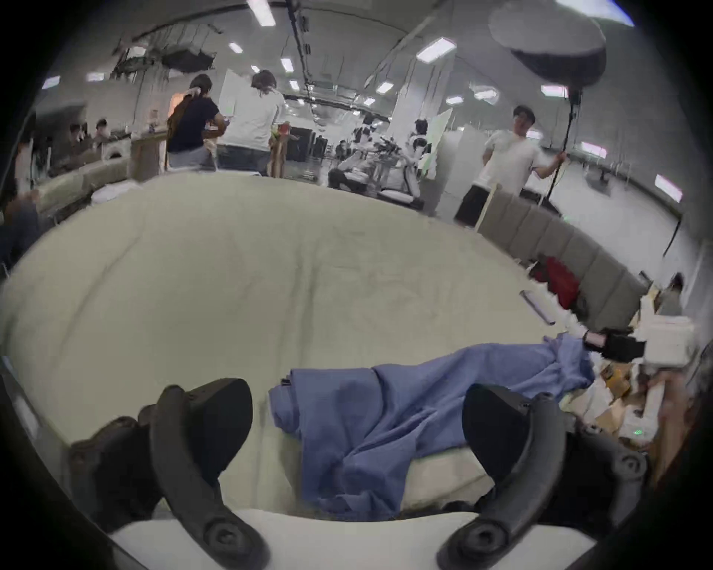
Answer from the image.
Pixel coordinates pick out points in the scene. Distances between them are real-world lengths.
point-to-point distance the spot at (x=430, y=451)–the spot at (x=481, y=409) = 5 inches.
the spot at (x=457, y=154) z-depth = 100 inches.
the spot at (x=431, y=188) camera depth = 129 inches.
farther item, the spot at (x=298, y=204) vs the spot at (x=430, y=451) = The spot at (x=298, y=204).
measured depth of the spot at (x=336, y=461) = 5 inches.
the spot at (x=260, y=245) z-depth = 14 inches.
distance the spot at (x=298, y=204) to the spot at (x=336, y=461) = 26 inches.
